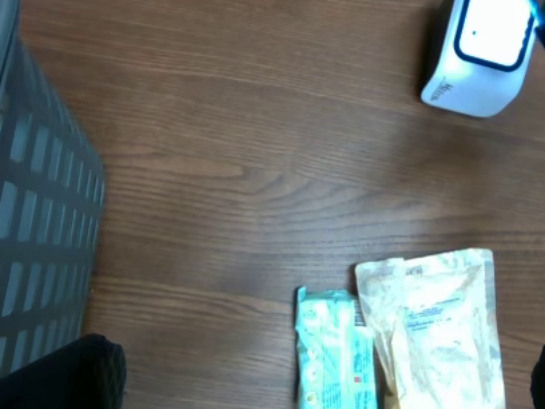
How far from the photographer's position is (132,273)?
0.417 m

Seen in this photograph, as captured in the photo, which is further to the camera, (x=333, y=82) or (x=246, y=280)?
(x=333, y=82)

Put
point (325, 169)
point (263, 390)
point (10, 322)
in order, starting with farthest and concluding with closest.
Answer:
point (325, 169)
point (263, 390)
point (10, 322)

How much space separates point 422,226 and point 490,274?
0.268 ft

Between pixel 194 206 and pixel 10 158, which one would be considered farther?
pixel 194 206

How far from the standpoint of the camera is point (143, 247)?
0.421 m

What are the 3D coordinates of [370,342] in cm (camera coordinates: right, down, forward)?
(9.1, 12.8, 39.1)

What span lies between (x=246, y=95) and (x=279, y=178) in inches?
3.62

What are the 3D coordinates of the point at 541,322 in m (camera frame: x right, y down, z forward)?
(0.285, 0.126, 0.427)

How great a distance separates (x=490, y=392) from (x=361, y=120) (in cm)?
29.5

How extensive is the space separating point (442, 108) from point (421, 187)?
0.093 metres

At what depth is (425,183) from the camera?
0.444 meters

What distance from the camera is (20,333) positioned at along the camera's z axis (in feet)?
0.808

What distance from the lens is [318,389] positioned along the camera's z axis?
38.0 centimetres

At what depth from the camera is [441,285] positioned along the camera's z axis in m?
0.408

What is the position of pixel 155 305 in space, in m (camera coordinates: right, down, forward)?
(-0.106, 0.093, 0.414)

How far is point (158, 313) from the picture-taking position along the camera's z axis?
1.353 ft

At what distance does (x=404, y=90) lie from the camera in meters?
0.459

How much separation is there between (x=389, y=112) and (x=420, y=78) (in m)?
0.056

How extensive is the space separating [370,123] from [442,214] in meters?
0.123

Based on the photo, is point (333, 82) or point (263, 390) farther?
point (333, 82)

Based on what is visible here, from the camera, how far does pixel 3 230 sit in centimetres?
20.9

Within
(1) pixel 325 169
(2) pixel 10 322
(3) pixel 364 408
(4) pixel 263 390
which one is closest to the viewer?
(2) pixel 10 322
